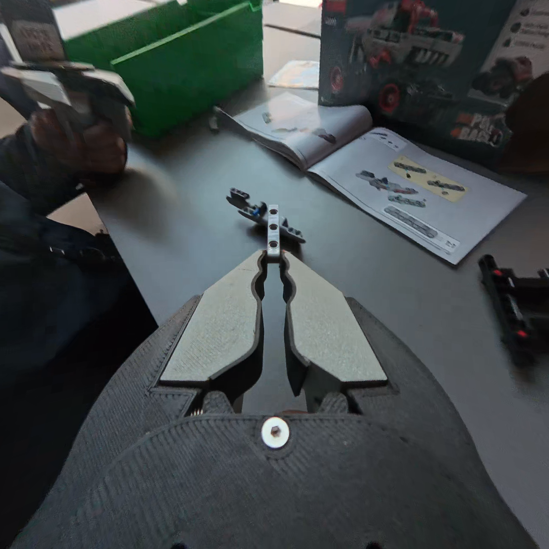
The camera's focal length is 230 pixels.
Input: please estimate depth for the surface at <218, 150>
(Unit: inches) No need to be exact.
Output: about 14 in
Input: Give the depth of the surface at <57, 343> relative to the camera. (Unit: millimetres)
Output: about 219 mm
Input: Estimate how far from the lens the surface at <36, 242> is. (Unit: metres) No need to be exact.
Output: about 0.26 m
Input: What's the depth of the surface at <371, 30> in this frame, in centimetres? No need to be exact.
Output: about 26 cm
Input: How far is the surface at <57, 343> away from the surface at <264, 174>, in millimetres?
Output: about 287 mm
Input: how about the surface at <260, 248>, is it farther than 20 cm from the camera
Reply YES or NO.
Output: YES
